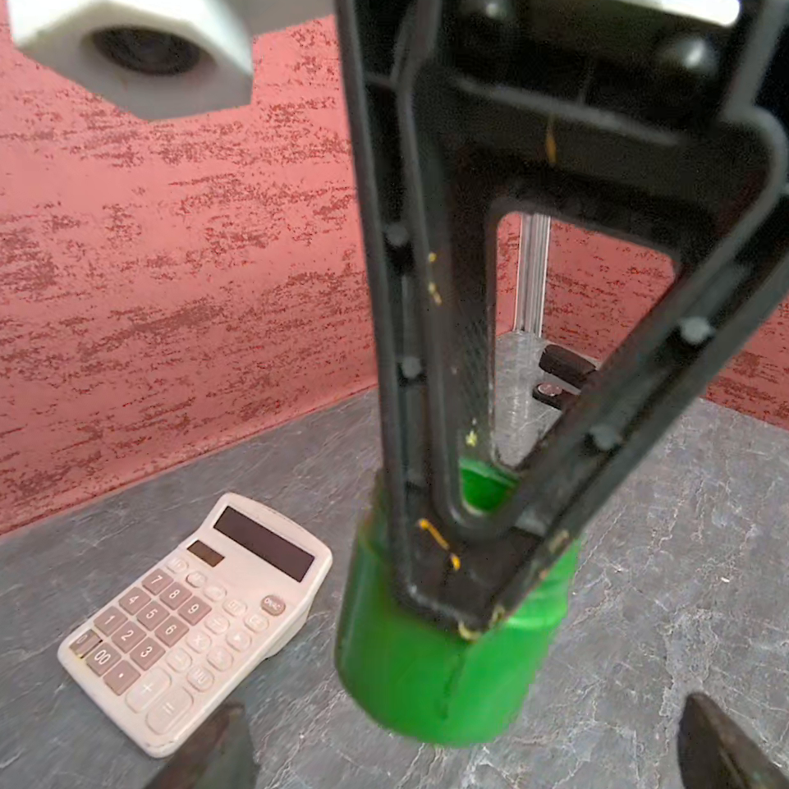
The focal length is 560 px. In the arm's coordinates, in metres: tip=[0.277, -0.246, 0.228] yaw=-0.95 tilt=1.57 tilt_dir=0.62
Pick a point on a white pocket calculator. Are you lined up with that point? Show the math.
White pocket calculator: at (192, 621)
Where the gripper would land if it went straight down: (464, 723)
Gap right in the image ~ -0.173 m
Gap up in the image ~ 0.199 m
Image right, in the arm's axes = (cos(yaw), sin(yaw)) = (cos(-0.95), sin(-0.95)) = (0.582, -0.813)
Image up, in the arm's axes = (-sin(yaw), cos(yaw)) = (0.813, 0.582)
Move = gap right * image right + gap up * image up = -0.173 * (0.582, -0.813) + 0.199 * (0.813, 0.582) = (0.061, 0.256) m
Goal = tip + move = (0.277, -0.246) + (0.061, 0.256) = (0.338, 0.010) m
Length of the move = sqrt(0.061**2 + 0.256**2) = 0.263 m
Lined up (within 0.02 m)? 0.263 >= 0.02, so no
